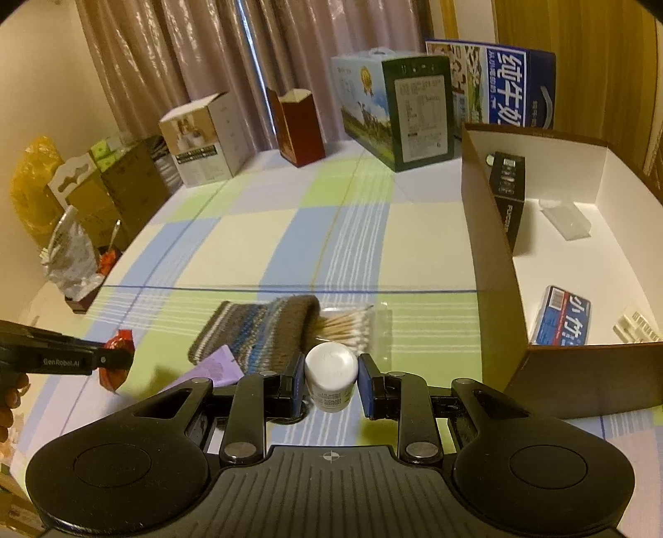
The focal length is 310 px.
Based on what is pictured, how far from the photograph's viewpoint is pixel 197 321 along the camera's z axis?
357 mm

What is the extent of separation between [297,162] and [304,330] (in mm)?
425

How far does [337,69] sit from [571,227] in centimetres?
53.8

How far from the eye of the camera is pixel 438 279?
32.7 cm

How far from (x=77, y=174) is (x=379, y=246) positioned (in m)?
1.535

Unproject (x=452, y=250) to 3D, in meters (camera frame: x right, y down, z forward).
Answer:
(0.147, -0.044, 0.353)

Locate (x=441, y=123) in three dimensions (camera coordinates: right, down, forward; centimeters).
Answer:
(19.0, -28.0, 45.4)

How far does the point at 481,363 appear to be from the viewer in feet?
0.818

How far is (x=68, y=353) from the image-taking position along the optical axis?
0.163 metres

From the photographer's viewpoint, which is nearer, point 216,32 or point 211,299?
point 211,299

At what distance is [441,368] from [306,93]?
0.530 meters

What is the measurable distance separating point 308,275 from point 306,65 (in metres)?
1.246

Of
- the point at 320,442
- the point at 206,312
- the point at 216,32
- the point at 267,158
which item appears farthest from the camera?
the point at 216,32

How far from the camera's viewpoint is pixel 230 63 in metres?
1.127

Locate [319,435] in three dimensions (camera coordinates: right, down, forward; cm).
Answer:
(-0.9, 12.2, 23.5)

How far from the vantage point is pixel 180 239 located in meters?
0.500

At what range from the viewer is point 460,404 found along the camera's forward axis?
7.7 centimetres

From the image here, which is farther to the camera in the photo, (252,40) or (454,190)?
(252,40)

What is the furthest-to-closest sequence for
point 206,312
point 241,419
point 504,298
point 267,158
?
point 267,158
point 206,312
point 504,298
point 241,419

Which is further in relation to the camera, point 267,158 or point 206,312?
point 267,158

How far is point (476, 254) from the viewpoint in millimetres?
311

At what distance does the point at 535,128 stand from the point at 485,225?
0.215 metres

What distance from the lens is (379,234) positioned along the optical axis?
1.308 feet
